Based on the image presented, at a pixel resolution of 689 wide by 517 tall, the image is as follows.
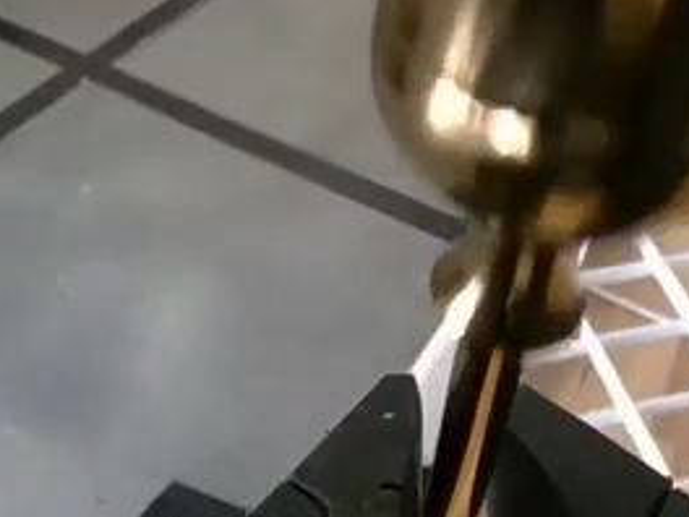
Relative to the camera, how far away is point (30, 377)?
145.0 cm

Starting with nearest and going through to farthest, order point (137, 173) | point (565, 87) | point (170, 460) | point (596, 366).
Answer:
point (565, 87) → point (596, 366) → point (170, 460) → point (137, 173)

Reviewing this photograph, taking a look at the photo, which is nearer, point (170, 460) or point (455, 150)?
point (455, 150)

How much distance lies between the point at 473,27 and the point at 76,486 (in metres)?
1.374

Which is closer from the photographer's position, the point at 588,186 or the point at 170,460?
the point at 588,186

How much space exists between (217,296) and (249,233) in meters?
0.170

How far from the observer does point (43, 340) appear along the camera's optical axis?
4.927ft

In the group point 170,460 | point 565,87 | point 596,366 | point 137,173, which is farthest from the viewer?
point 137,173

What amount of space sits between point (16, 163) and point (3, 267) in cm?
29.8

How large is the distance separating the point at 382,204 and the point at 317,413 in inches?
20.56

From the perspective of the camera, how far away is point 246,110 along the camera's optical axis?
1.951 metres

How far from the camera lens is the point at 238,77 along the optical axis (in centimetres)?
203.6

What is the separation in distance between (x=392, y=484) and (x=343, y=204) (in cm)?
167.9

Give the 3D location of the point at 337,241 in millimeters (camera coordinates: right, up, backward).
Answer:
(-11, 33, -1678)

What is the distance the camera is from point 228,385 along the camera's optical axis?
56.95 inches

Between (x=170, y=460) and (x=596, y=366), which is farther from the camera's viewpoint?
(x=170, y=460)

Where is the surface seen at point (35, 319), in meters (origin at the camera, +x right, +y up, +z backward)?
(-0.554, -0.111, -1.533)

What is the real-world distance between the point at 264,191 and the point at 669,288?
1.529 metres

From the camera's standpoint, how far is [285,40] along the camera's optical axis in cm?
214.3

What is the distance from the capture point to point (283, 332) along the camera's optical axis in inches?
59.95

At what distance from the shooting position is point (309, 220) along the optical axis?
1.717 metres

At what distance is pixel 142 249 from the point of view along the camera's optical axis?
1657 mm

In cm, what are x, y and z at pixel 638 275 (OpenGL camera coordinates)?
(9.7, -0.6, -27.4)
